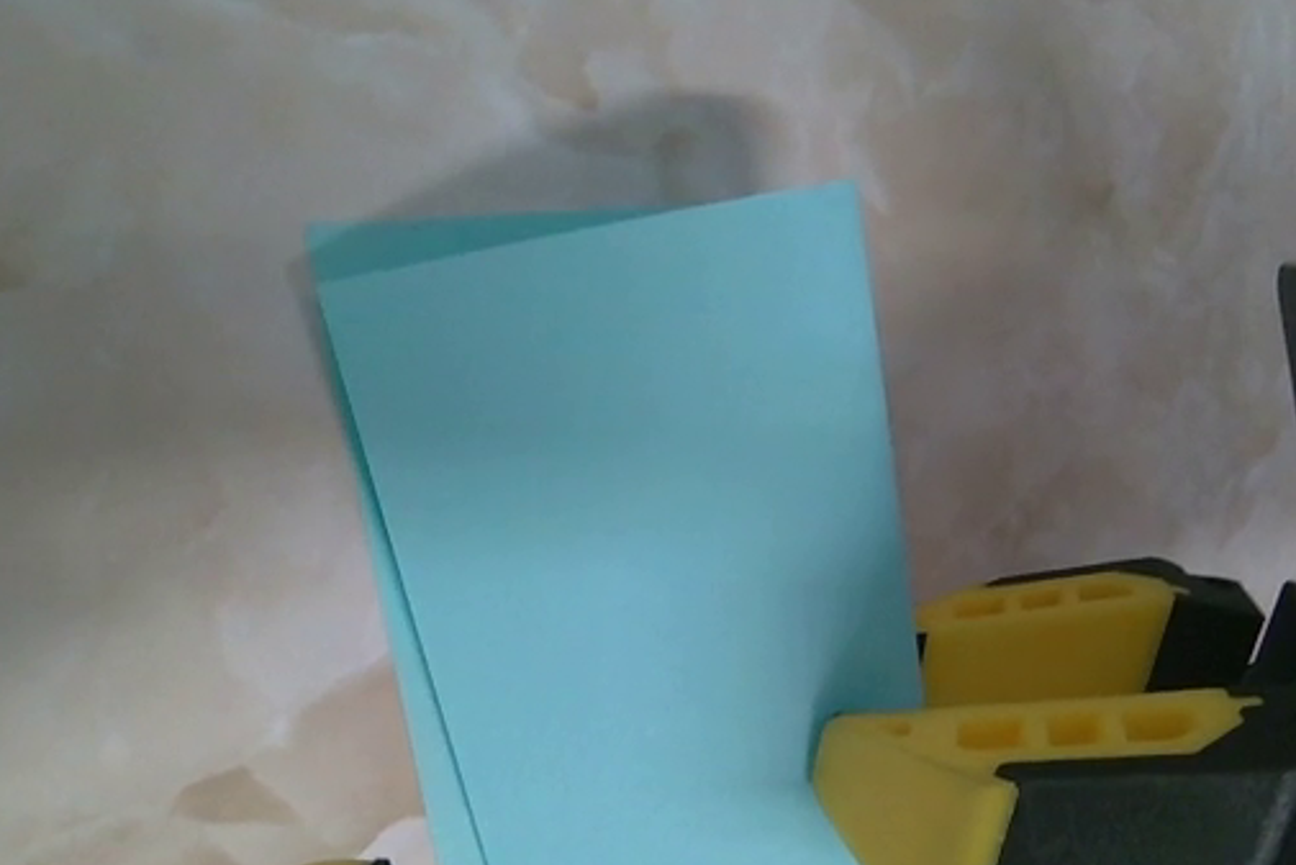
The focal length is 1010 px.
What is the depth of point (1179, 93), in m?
0.271
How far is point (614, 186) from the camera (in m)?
0.164
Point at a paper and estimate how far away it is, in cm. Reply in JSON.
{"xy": [622, 424], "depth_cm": 15.9}
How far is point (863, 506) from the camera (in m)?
0.173
